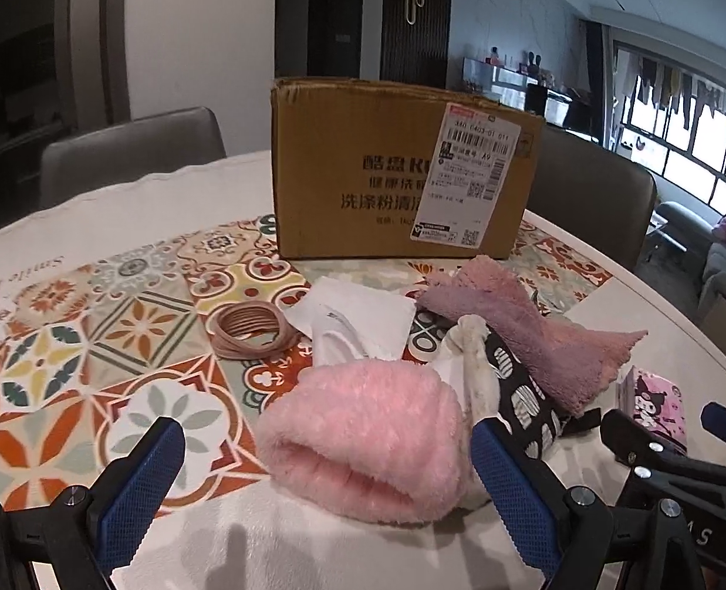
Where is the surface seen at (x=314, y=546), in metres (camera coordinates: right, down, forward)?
(-0.018, 0.107, 0.126)

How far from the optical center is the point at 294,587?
0.357 ft

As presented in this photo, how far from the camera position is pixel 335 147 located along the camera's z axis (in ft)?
0.831

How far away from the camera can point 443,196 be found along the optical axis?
299 millimetres

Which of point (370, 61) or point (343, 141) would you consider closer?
point (343, 141)

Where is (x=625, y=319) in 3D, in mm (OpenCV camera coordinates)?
(265, 19, 291)

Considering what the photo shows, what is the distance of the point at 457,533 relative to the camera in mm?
135

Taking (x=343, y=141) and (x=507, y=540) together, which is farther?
(x=343, y=141)

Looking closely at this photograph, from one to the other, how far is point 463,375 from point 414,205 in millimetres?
183

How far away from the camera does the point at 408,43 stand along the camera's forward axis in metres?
2.206

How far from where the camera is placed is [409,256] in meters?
0.330

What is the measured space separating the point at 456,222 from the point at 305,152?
149 millimetres

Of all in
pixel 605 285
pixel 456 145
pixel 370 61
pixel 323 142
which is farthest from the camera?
pixel 370 61

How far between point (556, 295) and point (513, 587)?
26.0 centimetres

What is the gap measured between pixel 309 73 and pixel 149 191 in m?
3.299

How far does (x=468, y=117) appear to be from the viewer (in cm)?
25.7

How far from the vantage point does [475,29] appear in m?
2.398

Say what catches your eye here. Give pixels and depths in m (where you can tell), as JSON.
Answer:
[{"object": "white cloth", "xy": [354, 319]}, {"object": "brown cardboard box", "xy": [401, 172], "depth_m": 0.277}, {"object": "fluffy pink roll", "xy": [365, 448], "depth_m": 0.114}, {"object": "patterned tile runner", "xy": [37, 343], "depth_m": 0.195}]
